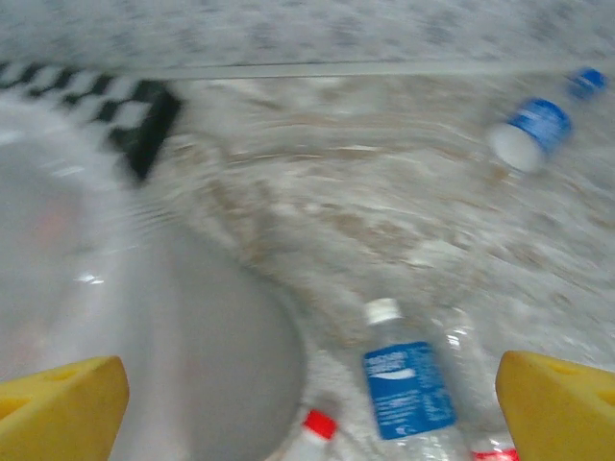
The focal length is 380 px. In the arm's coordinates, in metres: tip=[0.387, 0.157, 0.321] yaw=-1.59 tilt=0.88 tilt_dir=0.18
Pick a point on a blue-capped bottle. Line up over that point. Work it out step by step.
Blue-capped bottle: at (524, 141)
Going straight down, the gripper lands at: (382, 387)
Gap right in the picture ≈ 0.163 m
Gap up in the picture ≈ 0.225 m
Picture right, in the arm's axes = (cos(yaw), sin(yaw)) = (cos(-1.59), sin(-1.59)) = (-0.019, -1.000)
Picture up, in the arm's axes = (-sin(yaw), cos(yaw)) = (1.000, -0.019)
Move = gap right × picture right + gap up × picture up = 0.163 × (-0.019, -1.000) + 0.225 × (1.000, -0.019) = (0.222, -0.167) m
New position = tip + move = (0.387, 0.157) + (0.222, -0.167) = (0.609, -0.010) m
Length of the move = √(0.222² + (-0.167)²) = 0.278 m
Lined up to begin with (within 0.02 m)? 0.278 ≥ 0.02, so no
